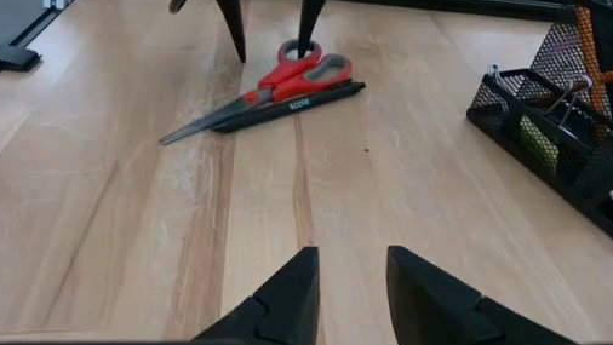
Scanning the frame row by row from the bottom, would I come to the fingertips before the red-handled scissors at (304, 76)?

Yes.

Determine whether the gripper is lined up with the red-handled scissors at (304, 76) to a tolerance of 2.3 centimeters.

No.

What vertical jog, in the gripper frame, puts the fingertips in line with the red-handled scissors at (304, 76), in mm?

35 millimeters up.

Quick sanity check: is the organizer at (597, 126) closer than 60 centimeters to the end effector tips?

Yes.

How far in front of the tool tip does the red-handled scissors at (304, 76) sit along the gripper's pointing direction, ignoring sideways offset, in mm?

233 millimeters.

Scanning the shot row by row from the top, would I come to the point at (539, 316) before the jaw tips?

No.

